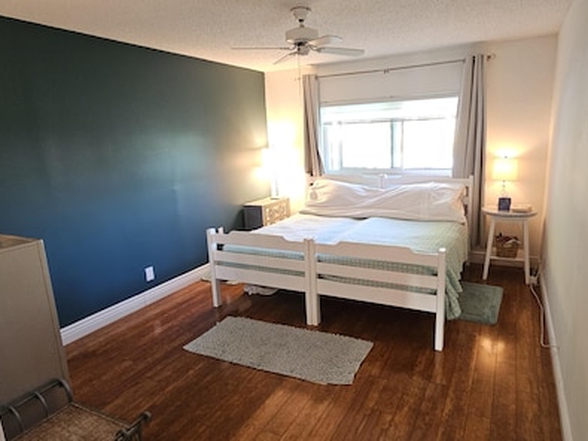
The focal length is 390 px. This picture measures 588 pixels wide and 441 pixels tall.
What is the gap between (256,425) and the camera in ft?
6.48

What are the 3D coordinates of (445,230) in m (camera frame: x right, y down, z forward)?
(1.33, 0.08, 3.31)

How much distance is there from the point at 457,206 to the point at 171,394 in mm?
2853

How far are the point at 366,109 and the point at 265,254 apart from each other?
2.31 m

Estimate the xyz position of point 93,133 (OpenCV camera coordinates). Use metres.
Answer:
(-1.51, -0.66, 3.10)

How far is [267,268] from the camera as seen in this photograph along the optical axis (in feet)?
10.0

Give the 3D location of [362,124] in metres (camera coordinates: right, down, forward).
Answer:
(0.81, -1.12, 4.51)

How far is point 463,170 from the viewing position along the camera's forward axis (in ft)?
12.8

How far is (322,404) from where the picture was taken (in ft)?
6.82

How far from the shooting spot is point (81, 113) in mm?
3017

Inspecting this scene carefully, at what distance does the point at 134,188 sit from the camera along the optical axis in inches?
135

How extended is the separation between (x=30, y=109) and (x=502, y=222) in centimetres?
413

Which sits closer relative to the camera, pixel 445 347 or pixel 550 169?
pixel 445 347

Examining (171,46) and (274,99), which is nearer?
(171,46)

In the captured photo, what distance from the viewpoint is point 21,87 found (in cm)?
268

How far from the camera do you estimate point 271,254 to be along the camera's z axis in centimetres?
304

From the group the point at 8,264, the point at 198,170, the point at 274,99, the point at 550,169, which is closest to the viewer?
the point at 8,264

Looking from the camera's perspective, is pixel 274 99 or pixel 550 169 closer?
pixel 550 169

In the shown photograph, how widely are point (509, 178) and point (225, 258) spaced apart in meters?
2.73

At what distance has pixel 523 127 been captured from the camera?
11.9 ft

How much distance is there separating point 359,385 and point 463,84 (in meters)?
3.04

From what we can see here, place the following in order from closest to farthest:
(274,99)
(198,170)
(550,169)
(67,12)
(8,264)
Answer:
(8,264)
(67,12)
(550,169)
(198,170)
(274,99)

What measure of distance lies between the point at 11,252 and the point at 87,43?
1.90 meters
